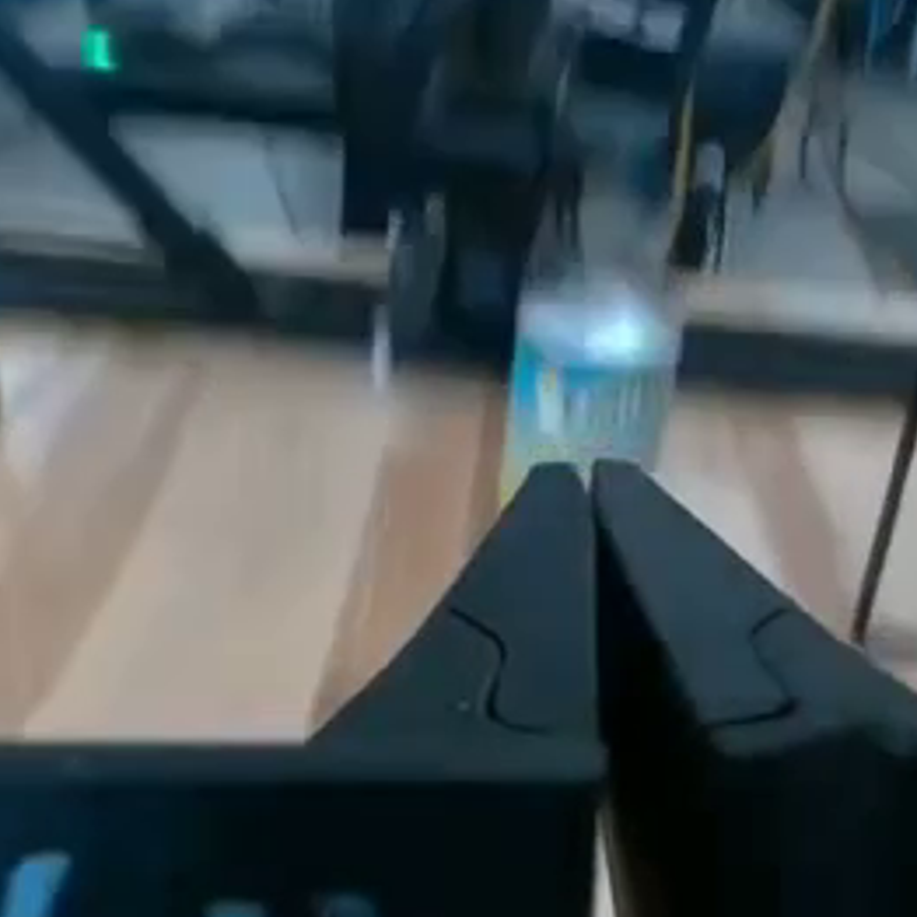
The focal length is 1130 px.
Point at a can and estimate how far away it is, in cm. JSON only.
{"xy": [596, 323], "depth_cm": 45.1}
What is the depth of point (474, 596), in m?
0.074
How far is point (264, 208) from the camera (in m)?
1.007
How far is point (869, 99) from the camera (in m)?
4.305
